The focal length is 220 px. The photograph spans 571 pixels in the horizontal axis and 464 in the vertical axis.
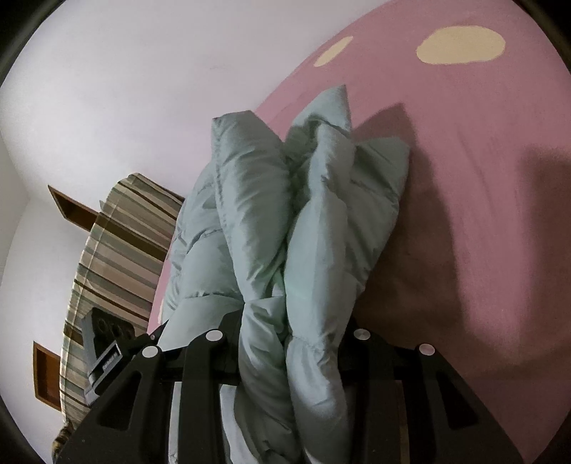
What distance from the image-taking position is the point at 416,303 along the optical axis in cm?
9.1

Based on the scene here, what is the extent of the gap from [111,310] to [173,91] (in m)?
0.976

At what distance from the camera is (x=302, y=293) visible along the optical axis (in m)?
0.074

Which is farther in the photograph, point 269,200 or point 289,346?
point 269,200

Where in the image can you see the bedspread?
(482,178)

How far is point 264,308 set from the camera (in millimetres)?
76

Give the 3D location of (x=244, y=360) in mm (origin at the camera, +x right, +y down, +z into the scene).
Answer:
(-16, 43, 66)

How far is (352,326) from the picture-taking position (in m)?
0.083

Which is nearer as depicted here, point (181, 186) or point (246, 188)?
point (246, 188)

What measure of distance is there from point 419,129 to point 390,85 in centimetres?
8.1

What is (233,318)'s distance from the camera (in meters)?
0.089

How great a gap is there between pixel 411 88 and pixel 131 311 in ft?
3.951

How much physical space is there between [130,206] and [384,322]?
1.263 meters

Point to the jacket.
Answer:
[314,221]

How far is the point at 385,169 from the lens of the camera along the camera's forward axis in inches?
4.49

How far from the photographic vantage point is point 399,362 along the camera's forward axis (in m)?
0.064

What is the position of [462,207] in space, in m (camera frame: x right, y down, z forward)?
(0.090, -0.016, 0.085)

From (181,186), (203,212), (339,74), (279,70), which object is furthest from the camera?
(181,186)

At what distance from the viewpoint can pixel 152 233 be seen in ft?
3.271
